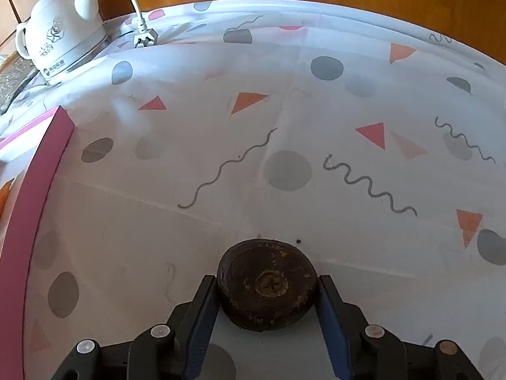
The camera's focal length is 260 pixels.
grip width for the dark brown fruit seen at (266,278): 4.3 centimetres
